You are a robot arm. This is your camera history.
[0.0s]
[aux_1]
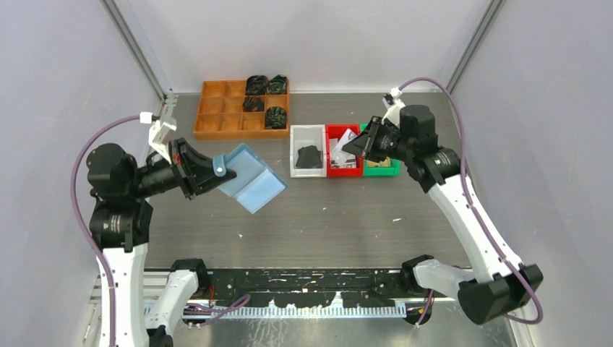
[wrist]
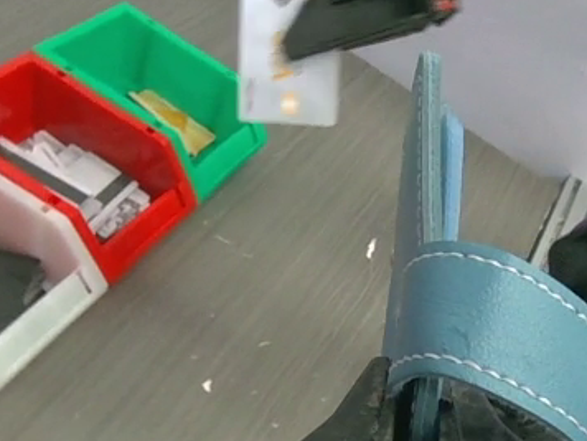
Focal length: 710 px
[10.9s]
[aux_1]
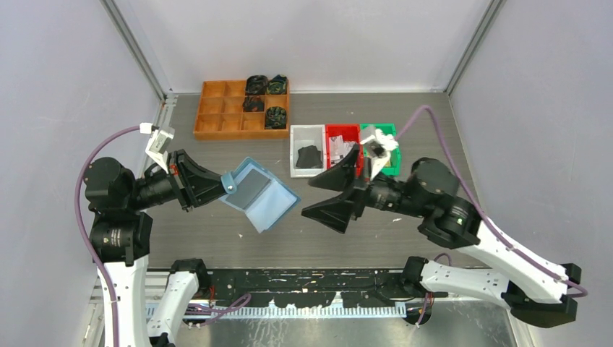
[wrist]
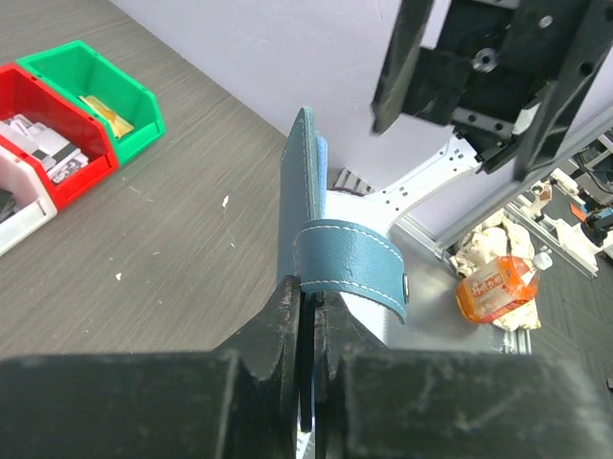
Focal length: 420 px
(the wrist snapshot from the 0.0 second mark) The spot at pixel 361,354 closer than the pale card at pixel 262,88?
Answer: No
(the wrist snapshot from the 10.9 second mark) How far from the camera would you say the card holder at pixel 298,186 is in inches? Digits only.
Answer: 5.5
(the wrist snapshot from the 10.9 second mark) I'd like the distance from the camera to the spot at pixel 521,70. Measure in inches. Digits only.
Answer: 10.7
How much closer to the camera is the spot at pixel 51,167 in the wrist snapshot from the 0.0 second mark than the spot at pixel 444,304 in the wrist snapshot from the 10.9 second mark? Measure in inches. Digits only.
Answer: 8.7
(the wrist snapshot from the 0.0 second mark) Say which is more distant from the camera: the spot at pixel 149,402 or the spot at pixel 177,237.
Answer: spot at pixel 177,237
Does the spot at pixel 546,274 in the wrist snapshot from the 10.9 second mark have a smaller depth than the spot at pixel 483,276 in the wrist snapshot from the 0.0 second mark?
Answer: No
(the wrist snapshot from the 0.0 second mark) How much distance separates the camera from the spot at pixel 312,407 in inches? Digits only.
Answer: 23.3
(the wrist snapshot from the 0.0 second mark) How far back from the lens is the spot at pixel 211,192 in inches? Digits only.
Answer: 28.4
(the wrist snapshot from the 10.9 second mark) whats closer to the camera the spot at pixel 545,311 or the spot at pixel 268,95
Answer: spot at pixel 268,95
